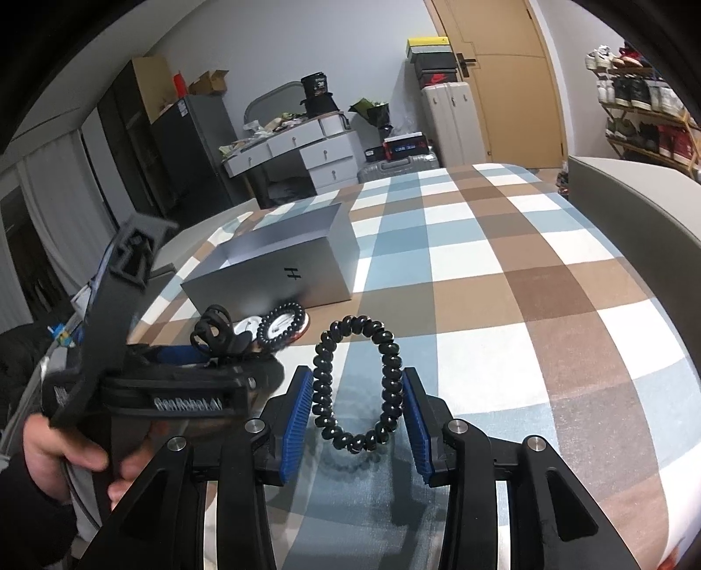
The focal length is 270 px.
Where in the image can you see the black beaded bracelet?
(357, 386)

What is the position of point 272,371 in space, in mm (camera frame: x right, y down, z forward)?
(-59, 47, 178)

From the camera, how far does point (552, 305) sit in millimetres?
162

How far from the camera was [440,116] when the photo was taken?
1257mm

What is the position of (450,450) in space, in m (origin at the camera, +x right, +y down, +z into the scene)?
(0.028, 0.044, 0.069)

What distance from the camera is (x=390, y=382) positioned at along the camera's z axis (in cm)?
11.1

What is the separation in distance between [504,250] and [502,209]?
0.366ft

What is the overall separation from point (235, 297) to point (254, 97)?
2.36m

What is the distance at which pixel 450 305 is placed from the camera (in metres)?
0.20

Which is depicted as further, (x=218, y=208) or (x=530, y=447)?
(x=218, y=208)

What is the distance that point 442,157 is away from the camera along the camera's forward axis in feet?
4.67

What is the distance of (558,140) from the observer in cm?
146.7

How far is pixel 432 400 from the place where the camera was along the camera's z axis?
9.2 centimetres

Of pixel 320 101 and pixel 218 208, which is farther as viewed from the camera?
pixel 218 208

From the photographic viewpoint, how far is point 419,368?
6.40 inches

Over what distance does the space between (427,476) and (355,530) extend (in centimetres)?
6.9

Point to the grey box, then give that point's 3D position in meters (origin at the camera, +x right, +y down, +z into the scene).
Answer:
[280, 268], at (-0.067, -0.031, 0.228)

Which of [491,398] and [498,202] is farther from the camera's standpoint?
[498,202]

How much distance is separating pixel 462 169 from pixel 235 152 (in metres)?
1.79
